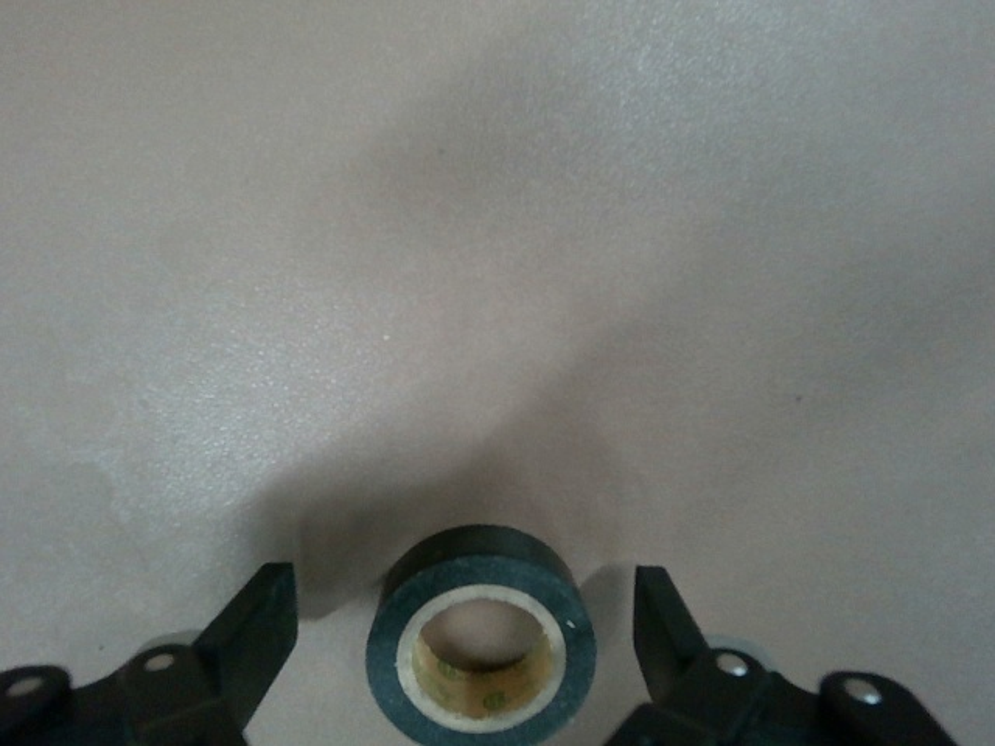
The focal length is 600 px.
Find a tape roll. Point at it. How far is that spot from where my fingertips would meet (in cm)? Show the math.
Where the fingertips would meet: pixel (464, 607), depth ~ 16.4 cm
Tape roll: pixel (516, 703), depth ~ 14.5 cm
Forward = object depth - fingertip depth = 14.5 - 16.4 = -1.9 cm
Right of the fingertips ~ 1.4 cm
Down from the fingertips ~ 1.6 cm
Distance = sqrt(forward**2 + right**2 + down**2) = sqrt((-1.9)**2 + 1.4**2 + 1.6**2) = 2.9 cm
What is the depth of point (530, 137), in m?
0.14
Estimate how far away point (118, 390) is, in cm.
14.3
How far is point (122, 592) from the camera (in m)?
0.15
